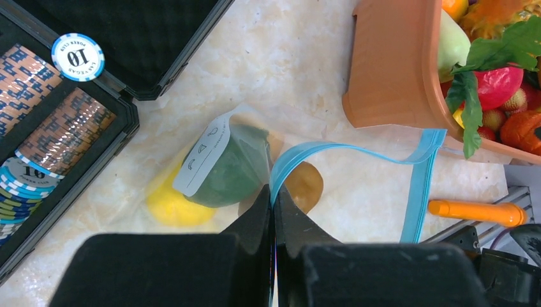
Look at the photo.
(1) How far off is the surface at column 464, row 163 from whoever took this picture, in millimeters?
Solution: 539 millimeters
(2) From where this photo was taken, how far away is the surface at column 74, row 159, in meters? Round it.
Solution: 0.24 meters
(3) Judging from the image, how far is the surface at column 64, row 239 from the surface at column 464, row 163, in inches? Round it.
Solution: 26 inches
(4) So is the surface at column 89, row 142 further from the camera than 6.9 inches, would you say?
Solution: yes
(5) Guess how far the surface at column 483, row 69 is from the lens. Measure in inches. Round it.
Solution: 10 inches
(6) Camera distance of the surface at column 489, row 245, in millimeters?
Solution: 555 millimeters
